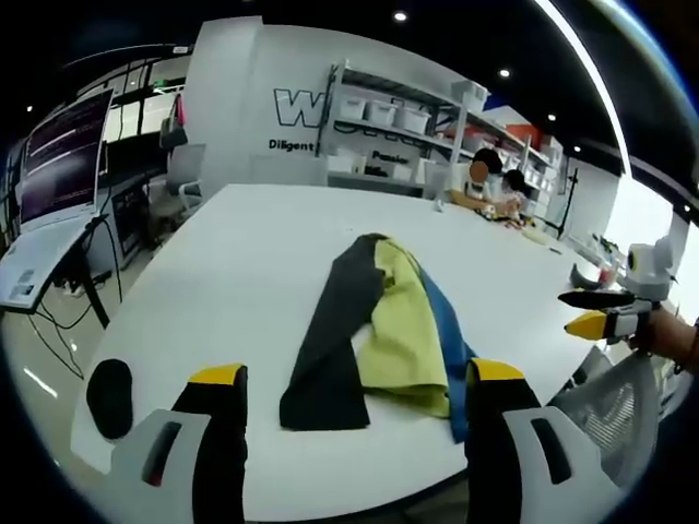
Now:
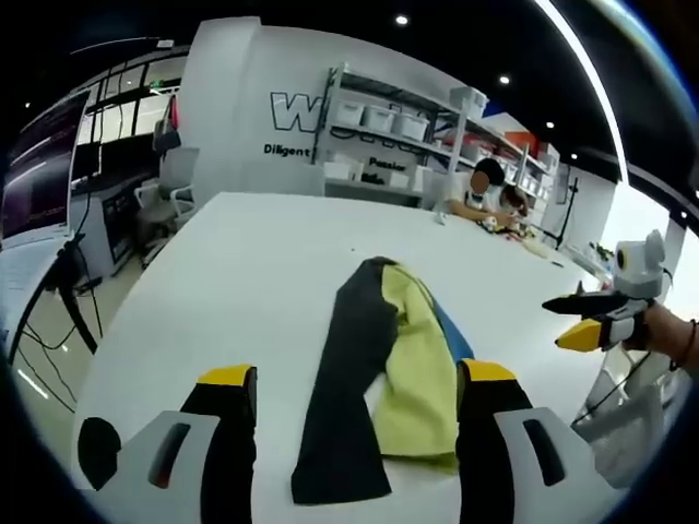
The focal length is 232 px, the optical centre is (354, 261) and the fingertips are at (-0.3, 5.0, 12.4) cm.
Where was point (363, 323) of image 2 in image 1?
[354, 284]
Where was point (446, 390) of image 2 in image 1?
[423, 335]
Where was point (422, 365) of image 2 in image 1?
[403, 315]
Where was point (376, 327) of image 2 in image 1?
[366, 289]
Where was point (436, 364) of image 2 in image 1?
[416, 315]
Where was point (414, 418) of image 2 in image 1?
[393, 356]
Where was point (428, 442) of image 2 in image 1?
[404, 375]
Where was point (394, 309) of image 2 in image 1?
[382, 273]
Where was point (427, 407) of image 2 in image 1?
[405, 347]
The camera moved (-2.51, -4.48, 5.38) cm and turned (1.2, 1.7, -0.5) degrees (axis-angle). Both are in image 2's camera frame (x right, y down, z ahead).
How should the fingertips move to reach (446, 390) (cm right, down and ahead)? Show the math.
Same point in image 1: (423, 335)
Lens distortion: too large to triangulate
Depth: about 21.7 cm
Right of the camera: about 10.3 cm
Down from the camera: about 14.5 cm
Offset = (right, down, depth) - fingertips = (10.3, 14.5, 21.7) - (-0.3, 5.0, 12.4) = (10.6, 9.5, 9.3) cm
Is that point where the fingertips would close? no
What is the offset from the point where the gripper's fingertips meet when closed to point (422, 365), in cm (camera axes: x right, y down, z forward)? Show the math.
Same point in image 1: (403, 315)
Lens distortion: too large to triangulate
Depth: about 26.7 cm
Right of the camera: about 8.6 cm
Down from the camera: about 13.3 cm
Offset = (right, down, depth) - fingertips = (8.6, 13.3, 26.7) - (-0.3, 5.0, 12.4) = (8.9, 8.3, 14.3) cm
Is that point where the fingertips would close? no
